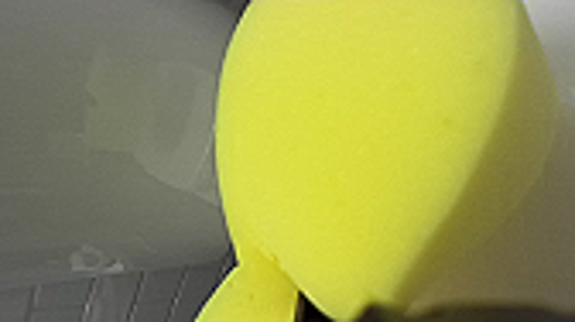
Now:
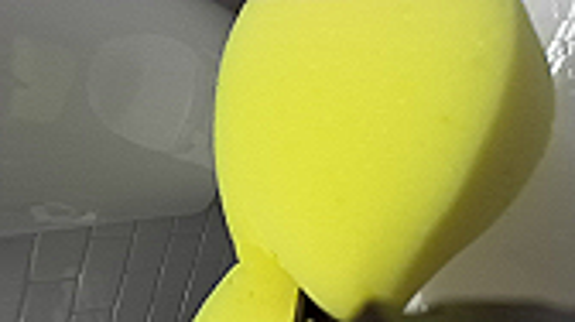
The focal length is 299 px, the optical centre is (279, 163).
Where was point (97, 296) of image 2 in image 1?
out of view
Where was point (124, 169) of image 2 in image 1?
[125, 230]
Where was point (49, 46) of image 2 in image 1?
[28, 99]
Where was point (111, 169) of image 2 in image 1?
[108, 231]
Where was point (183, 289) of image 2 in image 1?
out of view
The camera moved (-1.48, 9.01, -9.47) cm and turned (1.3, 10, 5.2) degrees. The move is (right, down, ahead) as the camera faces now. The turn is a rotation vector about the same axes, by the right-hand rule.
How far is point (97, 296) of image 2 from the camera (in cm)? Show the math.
Same point in image 1: out of view, so can't triangulate
Depth: about 56.2 cm
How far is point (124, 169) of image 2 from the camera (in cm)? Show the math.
Same point in image 1: (125, 230)
Lens distortion: small
Corrected for the turn = (125, 230) rotated by (-1.3, -10, -5.2) degrees = (59, 263)
Shift in y = 263 - 169 = 94 px
Pixels from centre = 263 - 163 = 100 px
Depth = (focal length * move down - pixels from centre * move ahead) / shift = (299 * 9.01 - 100 * (-9.47)) / 94 = (2693.99 - (-947)) / 94 = 3640.99 / 94 = 38.7 cm
